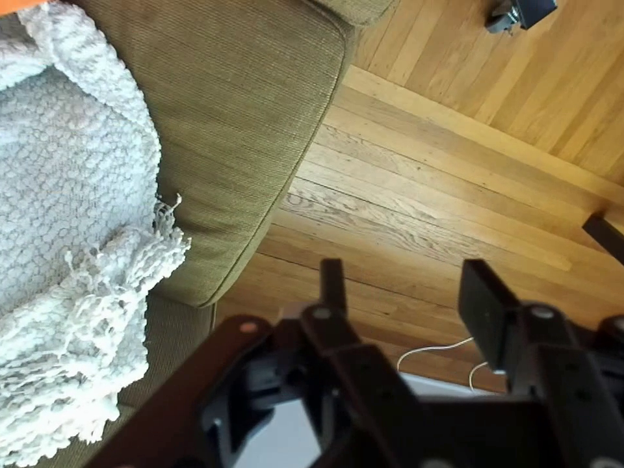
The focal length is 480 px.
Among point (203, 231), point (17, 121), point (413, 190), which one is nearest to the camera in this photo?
point (17, 121)

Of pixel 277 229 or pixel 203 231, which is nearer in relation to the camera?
pixel 203 231

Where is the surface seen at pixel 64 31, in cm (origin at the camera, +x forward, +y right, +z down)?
(57.7, -29.8, -24.4)

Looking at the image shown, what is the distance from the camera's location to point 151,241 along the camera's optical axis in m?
0.643

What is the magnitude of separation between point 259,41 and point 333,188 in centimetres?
70.8

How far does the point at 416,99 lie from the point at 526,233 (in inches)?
23.36

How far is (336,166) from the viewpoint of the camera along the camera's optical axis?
1275 mm

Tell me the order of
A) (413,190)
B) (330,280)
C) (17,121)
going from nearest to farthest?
1. (330,280)
2. (17,121)
3. (413,190)

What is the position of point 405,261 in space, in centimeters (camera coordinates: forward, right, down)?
(148.7, 29.3, 8.6)

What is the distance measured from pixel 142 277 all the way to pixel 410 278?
106.5cm

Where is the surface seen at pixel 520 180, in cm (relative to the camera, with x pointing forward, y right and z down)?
(135.7, 59.2, -15.2)

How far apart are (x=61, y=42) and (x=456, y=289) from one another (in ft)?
4.378

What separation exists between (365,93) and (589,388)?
1142 mm

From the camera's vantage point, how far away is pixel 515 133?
4.172 ft

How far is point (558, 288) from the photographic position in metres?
1.621

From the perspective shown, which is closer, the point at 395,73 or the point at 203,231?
the point at 203,231

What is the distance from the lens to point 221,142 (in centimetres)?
69.4

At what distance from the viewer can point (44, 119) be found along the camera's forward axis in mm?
588

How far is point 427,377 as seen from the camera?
1810 mm

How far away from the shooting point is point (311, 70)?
656 mm

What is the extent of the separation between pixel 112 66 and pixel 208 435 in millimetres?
627

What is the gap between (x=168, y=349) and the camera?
2.516 feet
